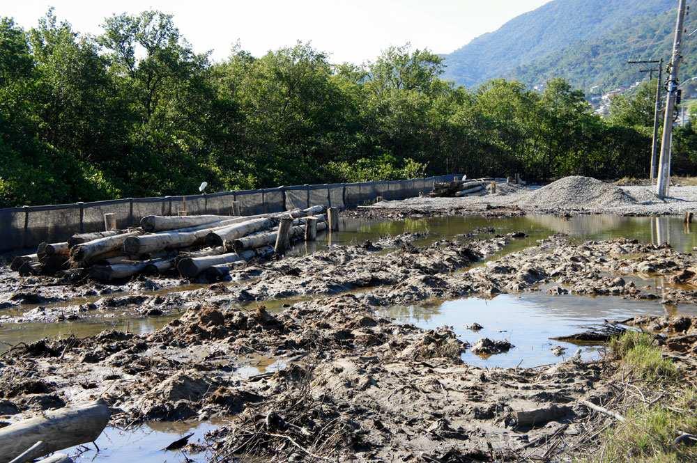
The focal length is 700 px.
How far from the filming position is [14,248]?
17734mm

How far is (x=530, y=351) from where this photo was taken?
9320mm

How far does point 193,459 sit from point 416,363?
3.26 m

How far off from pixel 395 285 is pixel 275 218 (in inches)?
391

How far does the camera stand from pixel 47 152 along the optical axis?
2803 centimetres

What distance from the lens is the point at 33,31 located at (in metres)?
39.5

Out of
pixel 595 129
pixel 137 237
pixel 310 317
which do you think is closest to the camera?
pixel 310 317

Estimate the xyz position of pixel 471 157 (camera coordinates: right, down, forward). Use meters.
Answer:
(10.59, -6.36, 60.59)

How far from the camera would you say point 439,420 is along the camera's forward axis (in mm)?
6473

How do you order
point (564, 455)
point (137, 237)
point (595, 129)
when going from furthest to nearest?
point (595, 129), point (137, 237), point (564, 455)

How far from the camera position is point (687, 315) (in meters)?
11.3

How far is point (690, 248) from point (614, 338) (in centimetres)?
1156

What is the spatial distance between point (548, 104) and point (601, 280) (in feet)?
194

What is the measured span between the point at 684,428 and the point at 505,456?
1.39 m

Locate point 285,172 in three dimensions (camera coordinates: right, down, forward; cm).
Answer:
(-393, -370, 4391)

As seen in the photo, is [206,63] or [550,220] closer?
[550,220]

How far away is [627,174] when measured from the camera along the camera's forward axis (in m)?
62.4

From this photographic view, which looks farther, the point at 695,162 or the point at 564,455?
the point at 695,162

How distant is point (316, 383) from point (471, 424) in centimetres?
186

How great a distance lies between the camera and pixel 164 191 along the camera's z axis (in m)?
31.6

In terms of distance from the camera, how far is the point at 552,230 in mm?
25125

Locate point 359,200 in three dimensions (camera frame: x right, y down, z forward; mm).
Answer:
(563, -1633, 36656)

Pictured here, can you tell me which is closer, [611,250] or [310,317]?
[310,317]
